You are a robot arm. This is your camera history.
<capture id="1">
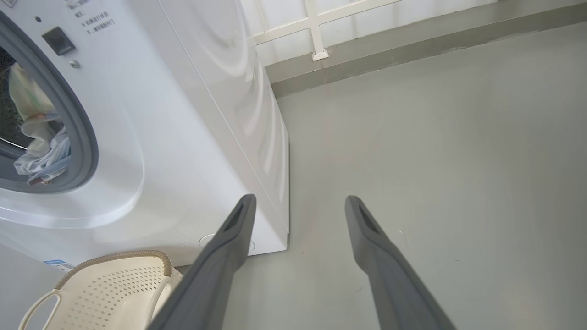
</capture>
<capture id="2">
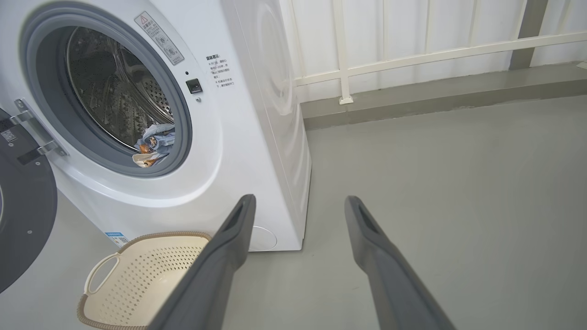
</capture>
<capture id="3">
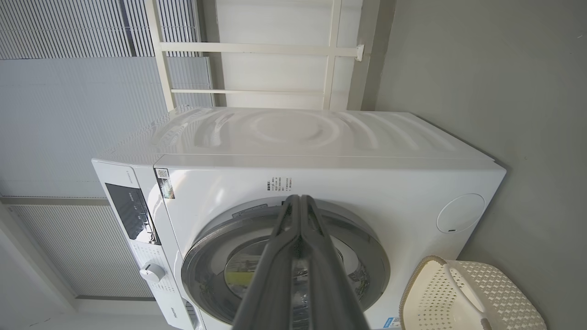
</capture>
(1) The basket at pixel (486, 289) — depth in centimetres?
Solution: 36.2
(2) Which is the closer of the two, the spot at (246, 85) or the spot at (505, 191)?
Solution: spot at (505, 191)
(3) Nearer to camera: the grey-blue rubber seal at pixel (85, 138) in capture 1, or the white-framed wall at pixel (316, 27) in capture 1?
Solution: grey-blue rubber seal
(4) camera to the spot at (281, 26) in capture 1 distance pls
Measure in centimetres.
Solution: 82.5
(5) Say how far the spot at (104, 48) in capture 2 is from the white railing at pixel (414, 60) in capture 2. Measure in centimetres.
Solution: 107.0
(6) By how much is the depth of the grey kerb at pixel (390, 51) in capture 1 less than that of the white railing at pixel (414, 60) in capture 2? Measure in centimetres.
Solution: 13.7
